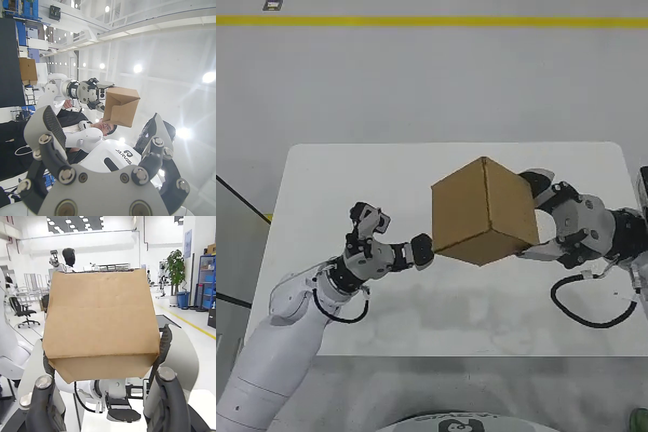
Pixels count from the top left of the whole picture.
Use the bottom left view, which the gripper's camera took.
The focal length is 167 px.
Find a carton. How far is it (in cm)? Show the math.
Location: (100, 317)
Opposite edges: (44, 329), (157, 324)
Apparent size = √((157 − 44)² + (329 − 324)²) = 113 px
Actual size ≈ 7.6 cm
Depth = focal length × actual size ÷ apparent size = 167 × 7.6 ÷ 113 = 11.2 cm
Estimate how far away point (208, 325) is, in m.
3.91
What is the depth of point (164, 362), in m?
0.09
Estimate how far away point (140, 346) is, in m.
0.11
